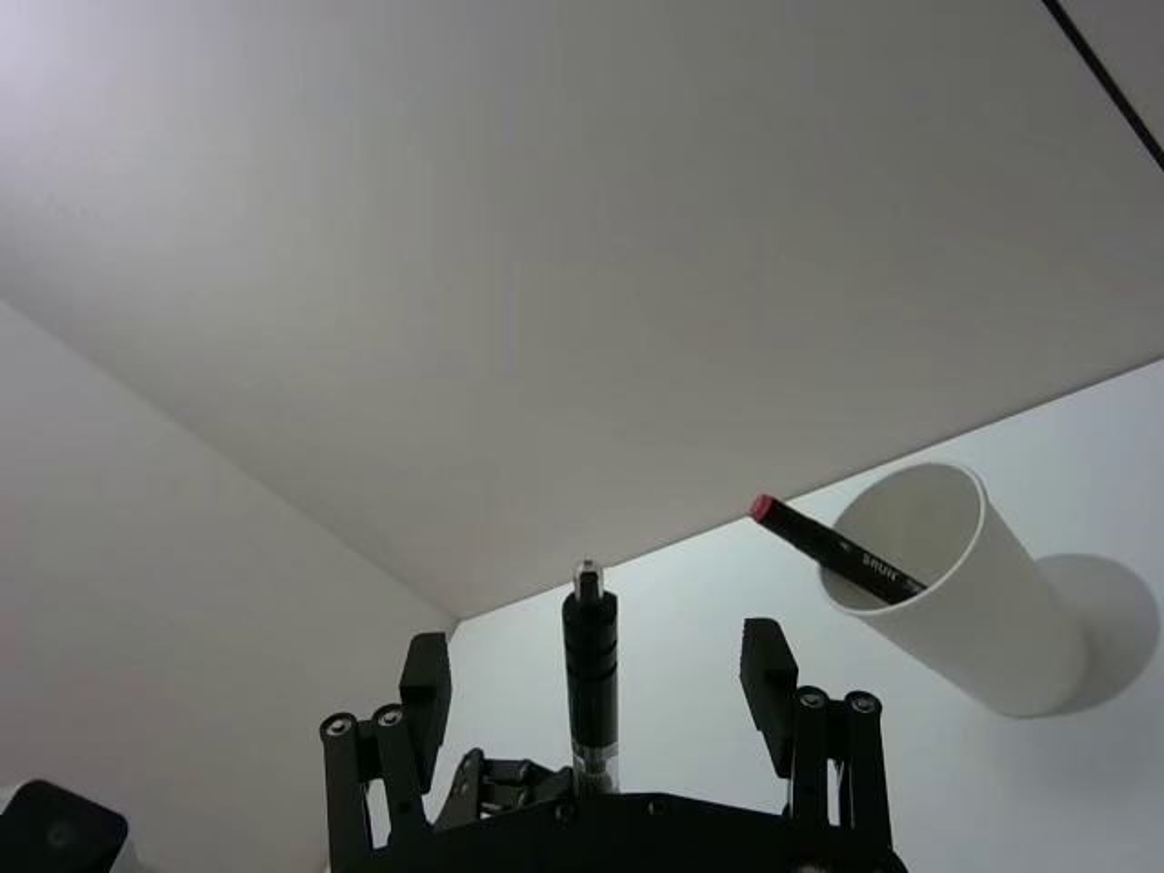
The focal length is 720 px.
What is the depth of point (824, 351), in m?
0.511
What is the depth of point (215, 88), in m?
0.531
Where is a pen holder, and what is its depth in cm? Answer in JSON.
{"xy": [988, 626], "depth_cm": 31.1}
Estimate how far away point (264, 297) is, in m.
0.688
